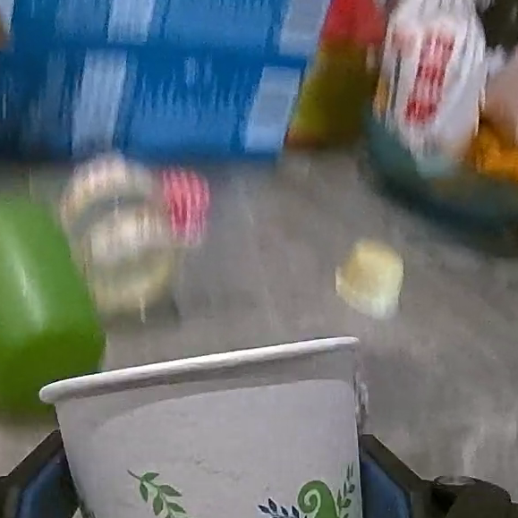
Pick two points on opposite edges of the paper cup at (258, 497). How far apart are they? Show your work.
Real size ≈ 5.3 cm
Opposite edges: (82, 504), (361, 493)
Size in pixels = √((361 − 82)² + (504 − 493)²) = 279 px
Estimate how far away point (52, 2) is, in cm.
43.6
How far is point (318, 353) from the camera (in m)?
0.115
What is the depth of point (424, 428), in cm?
34.6
